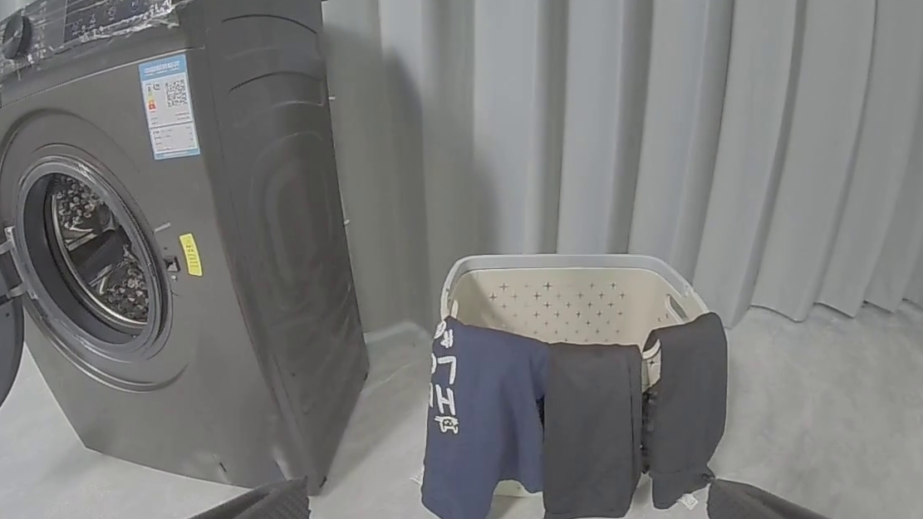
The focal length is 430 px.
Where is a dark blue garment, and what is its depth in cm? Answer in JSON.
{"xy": [488, 376], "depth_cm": 52.6}
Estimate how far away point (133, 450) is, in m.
0.655
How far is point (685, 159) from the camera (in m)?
0.942
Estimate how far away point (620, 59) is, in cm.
83.2
